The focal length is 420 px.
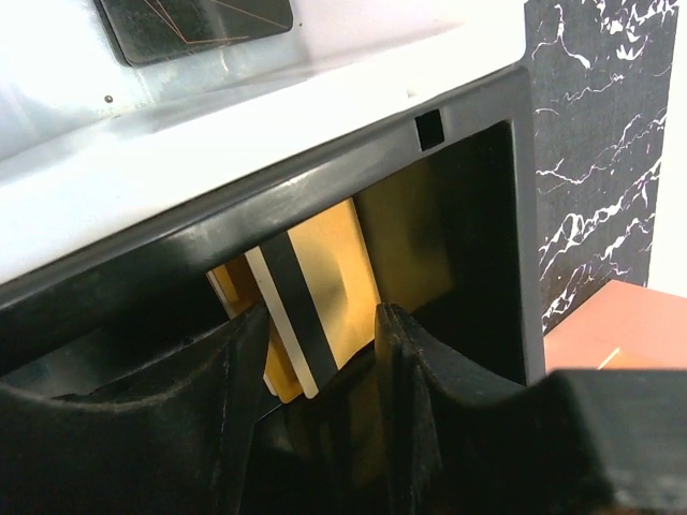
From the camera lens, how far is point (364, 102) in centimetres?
7.6

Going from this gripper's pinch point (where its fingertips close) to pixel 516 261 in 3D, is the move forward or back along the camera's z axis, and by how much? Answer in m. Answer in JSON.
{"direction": "back", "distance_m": 0.033}

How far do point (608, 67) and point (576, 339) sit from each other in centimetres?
17.8

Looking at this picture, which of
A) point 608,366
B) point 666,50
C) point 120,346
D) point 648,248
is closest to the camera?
point 120,346

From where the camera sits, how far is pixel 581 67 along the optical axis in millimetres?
245

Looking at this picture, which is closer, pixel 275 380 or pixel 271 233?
pixel 271 233

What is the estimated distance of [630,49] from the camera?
0.272 m

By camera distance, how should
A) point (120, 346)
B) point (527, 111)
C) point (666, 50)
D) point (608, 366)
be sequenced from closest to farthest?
point (527, 111)
point (120, 346)
point (608, 366)
point (666, 50)

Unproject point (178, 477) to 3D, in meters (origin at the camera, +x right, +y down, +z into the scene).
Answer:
(-0.026, 0.034, 0.066)

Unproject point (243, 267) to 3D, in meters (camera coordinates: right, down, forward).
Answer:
(-0.035, 0.002, 0.147)

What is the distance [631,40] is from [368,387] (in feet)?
0.912

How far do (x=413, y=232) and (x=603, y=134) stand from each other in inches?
8.30

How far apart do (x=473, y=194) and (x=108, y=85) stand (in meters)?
0.105

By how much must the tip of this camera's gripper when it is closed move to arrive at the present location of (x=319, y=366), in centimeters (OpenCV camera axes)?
(-0.2, 2.6, 2.4)

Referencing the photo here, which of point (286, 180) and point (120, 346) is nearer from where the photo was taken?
point (286, 180)

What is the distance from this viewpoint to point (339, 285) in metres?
0.171

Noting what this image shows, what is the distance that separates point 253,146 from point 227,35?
81 millimetres

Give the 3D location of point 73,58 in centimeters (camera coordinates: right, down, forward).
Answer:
(-7.1, -5.3, 11.0)

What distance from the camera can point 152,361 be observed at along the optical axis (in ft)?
0.465

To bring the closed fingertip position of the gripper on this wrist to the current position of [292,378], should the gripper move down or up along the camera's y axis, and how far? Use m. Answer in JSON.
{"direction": "down", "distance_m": 0.031}

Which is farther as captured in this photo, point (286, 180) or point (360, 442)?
point (360, 442)

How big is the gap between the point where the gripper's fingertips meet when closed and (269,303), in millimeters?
19

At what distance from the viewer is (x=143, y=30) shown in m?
0.114

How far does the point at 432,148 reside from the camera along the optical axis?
0.279ft

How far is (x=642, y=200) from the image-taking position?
33.7 cm

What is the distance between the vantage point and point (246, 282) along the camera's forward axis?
0.493 ft

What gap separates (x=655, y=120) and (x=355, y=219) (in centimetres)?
28.9
